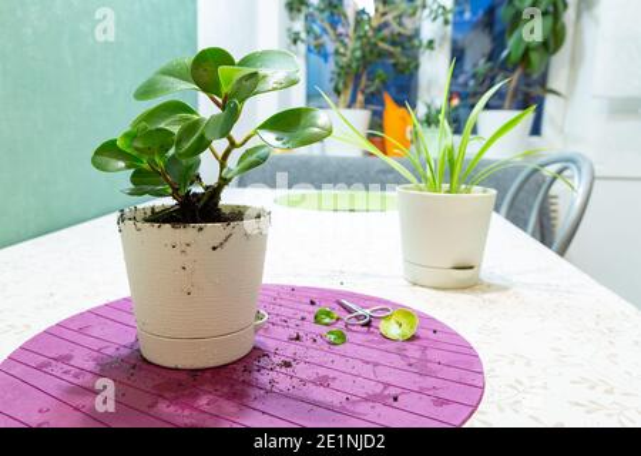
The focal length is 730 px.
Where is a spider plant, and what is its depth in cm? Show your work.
Location: (447, 153)
Edge pixels: (336, 138), (542, 150)
Span in the image = sqrt((542 - 336)^2 + (150 - 138)^2) = 206 px
Physical span ≈ 26.3 cm
Distance from the camera = focal length * physical span / span in the image = 730 * 26.3 / 206 = 93.2 cm
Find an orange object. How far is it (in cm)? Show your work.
Location: (396, 127)
Edge pixels: (388, 93), (399, 156)
Span in the image = sqrt((399 - 388)^2 + (156 - 93)^2) = 64 px
Physical span ≈ 19.4 cm
Distance from the camera = focal length * physical span / span in the image = 730 * 19.4 / 64 = 221.3 cm
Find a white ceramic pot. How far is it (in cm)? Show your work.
Location: (195, 287)
Edge pixels: (193, 225), (198, 368)
Span in the image = sqrt((198 - 193)^2 + (368 - 225)^2) = 143 px
Physical span ≈ 12.6 cm
Distance from the camera = focal length * physical span / span in the image = 730 * 12.6 / 143 = 64.3 cm
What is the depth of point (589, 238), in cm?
223.9
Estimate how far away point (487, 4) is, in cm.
234.1
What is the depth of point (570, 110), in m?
2.326
